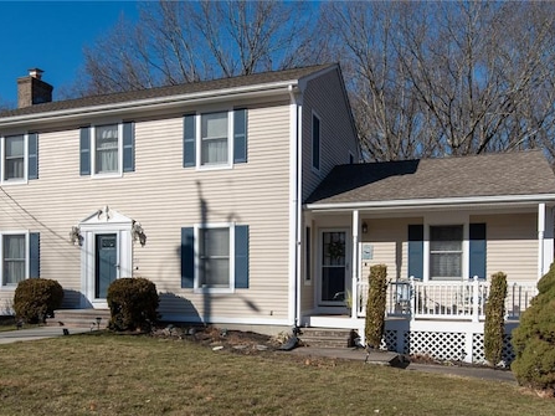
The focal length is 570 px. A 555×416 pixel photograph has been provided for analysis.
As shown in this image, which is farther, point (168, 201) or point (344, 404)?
point (168, 201)

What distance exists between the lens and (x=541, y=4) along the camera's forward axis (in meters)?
23.6

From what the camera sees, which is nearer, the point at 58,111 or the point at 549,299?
the point at 549,299

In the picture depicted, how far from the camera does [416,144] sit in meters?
26.7

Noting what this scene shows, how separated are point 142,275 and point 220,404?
7.53 m

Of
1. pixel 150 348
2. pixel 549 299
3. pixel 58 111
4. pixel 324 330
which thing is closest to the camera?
pixel 549 299

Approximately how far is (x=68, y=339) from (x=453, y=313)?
24.9 feet

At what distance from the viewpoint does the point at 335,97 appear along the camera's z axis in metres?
15.2

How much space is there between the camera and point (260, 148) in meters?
12.4

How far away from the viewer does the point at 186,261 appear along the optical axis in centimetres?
1282

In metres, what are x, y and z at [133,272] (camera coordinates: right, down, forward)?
(-3.40, 1.52, 13.35)

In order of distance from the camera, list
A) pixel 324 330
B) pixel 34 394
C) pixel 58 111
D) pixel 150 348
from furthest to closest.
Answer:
1. pixel 58 111
2. pixel 324 330
3. pixel 150 348
4. pixel 34 394

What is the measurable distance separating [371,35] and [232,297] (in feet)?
57.5

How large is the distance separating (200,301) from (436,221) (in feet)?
17.8

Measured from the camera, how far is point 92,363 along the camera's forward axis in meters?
8.20

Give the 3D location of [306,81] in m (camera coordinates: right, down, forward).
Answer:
(0.60, -2.68, 12.20)

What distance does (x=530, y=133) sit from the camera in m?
23.7

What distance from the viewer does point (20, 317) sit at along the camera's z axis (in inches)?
518

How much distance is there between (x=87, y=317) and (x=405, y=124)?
1814cm

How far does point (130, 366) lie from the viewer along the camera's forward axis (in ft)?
26.3

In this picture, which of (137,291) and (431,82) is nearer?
(137,291)

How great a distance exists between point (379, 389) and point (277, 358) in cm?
258

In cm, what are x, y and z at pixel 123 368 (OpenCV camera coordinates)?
(-215, 224, 791)
